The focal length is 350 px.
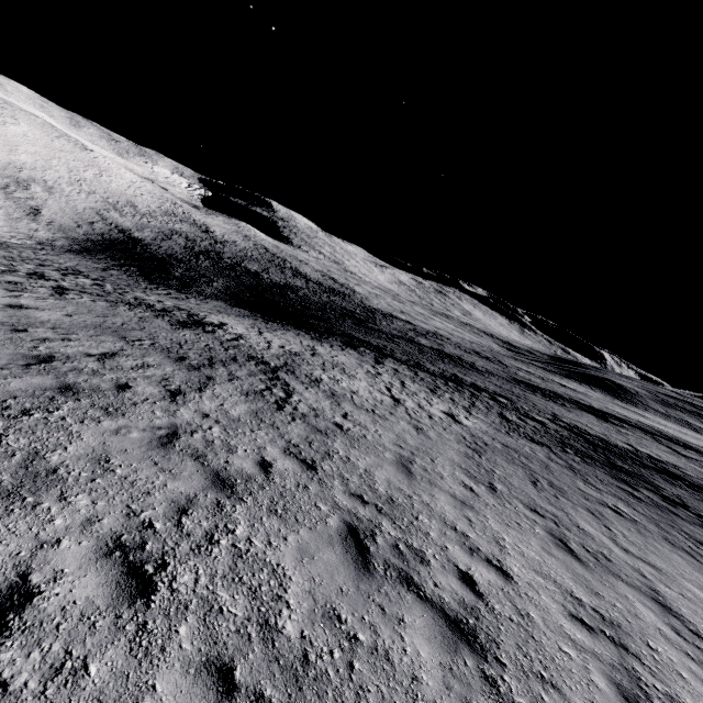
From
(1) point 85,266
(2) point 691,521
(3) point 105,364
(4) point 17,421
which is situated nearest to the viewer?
(4) point 17,421

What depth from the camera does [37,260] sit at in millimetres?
34625

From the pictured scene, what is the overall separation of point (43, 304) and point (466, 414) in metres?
19.8

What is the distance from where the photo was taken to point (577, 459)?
17328 mm

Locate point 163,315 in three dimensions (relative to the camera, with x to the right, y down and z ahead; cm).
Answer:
(-1089, -206, 2031)

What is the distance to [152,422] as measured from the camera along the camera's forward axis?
23.4 feet

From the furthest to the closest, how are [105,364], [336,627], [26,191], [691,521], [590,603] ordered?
[26,191] → [691,521] → [105,364] → [590,603] → [336,627]

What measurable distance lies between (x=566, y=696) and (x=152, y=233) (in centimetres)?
8988

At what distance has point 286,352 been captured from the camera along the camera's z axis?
20781 millimetres

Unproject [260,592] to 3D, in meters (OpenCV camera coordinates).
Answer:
(-1.07, 2.85, 4.15)

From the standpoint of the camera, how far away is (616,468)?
17.8m

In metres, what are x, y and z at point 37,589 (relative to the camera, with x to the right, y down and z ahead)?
(-2.97, 2.25, 3.33)

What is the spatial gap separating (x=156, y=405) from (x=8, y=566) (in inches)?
185

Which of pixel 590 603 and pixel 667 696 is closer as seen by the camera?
pixel 667 696

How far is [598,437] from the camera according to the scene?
23.4m

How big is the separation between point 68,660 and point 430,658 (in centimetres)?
362

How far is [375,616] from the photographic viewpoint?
14.4 ft

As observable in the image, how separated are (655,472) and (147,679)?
2436cm

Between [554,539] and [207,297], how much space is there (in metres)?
48.6

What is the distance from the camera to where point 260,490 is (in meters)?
6.16

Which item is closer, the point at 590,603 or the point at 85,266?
the point at 590,603

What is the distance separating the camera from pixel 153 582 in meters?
3.80

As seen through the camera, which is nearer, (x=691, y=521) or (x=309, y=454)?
(x=309, y=454)
